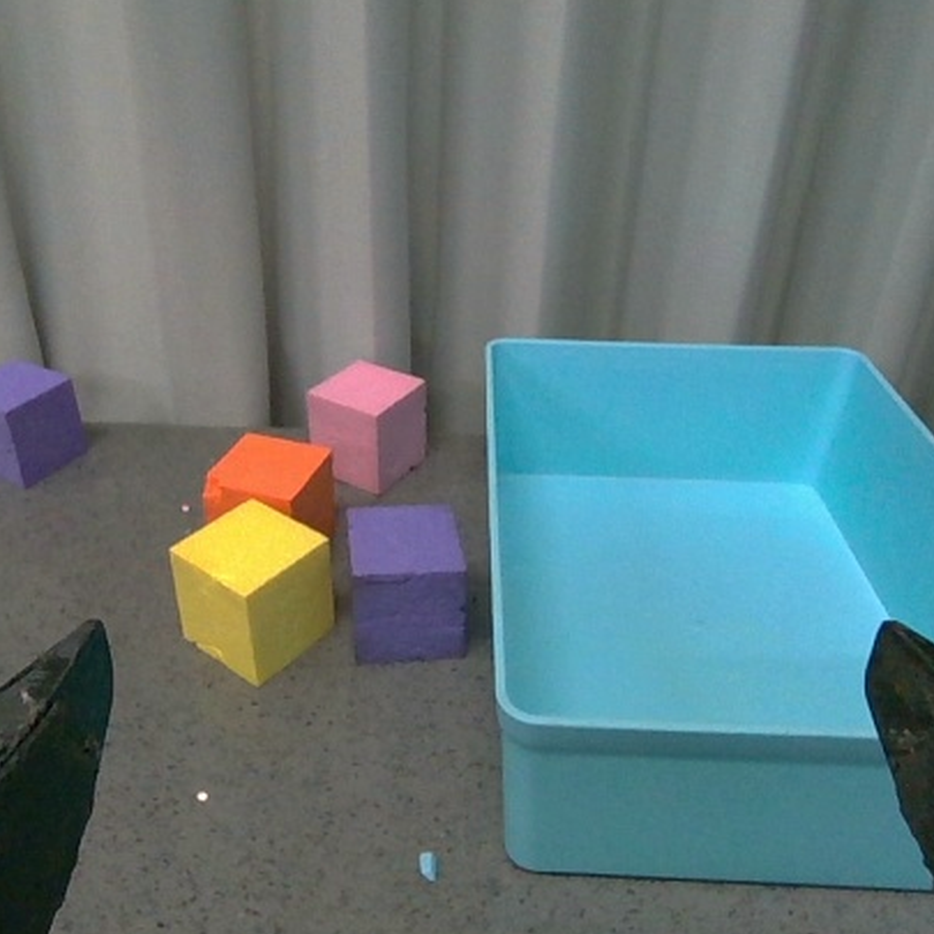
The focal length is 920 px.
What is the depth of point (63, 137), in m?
0.630
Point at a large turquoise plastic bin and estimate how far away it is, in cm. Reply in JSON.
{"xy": [713, 515], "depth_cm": 59.8}
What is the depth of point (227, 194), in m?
0.632
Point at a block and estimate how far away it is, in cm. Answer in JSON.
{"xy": [252, 577], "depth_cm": 44.7}
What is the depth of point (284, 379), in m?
0.735
